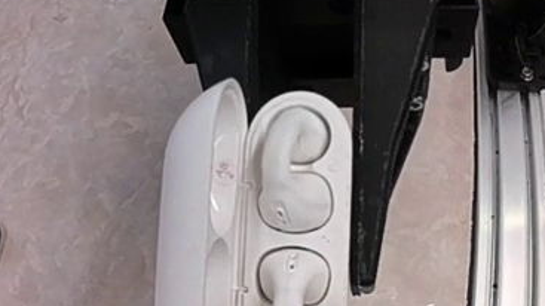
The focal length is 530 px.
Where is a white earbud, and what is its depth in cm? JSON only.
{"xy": [297, 202], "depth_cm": 10.6}
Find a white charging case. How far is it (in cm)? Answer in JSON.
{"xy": [214, 241], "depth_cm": 9.6}
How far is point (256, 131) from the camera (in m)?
0.114
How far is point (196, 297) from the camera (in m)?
0.090
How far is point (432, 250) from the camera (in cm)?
36.1
